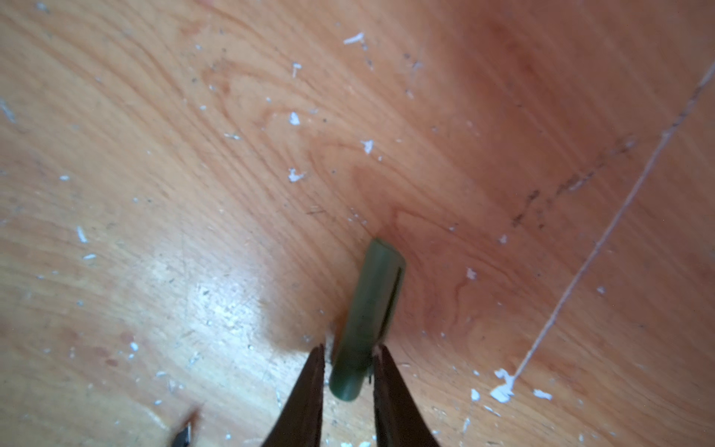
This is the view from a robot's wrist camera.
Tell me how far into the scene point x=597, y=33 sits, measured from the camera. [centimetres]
9.2 centimeters.

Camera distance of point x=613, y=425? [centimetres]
12.8 centimeters.

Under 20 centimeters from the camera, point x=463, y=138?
Yes.

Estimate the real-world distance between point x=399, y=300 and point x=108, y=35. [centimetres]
12.9 centimeters.

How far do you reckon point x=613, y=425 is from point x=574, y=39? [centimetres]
17.2 centimeters.

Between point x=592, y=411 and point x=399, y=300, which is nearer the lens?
Point x=399, y=300.

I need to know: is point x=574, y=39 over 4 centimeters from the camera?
Yes.

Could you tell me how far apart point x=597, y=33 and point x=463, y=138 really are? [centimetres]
6.0 centimeters.

